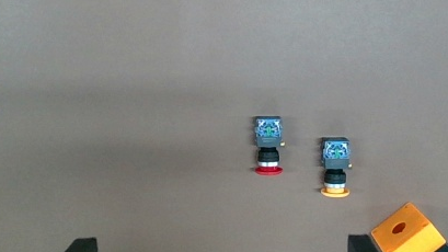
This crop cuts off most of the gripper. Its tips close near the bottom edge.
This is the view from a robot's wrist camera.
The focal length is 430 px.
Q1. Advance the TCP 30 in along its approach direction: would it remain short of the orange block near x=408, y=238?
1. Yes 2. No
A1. 2. No

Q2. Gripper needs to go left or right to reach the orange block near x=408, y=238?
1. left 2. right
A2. 2. right

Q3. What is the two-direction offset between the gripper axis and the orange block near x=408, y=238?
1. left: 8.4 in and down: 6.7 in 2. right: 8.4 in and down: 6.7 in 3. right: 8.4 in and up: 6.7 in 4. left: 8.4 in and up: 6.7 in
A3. 2. right: 8.4 in and down: 6.7 in

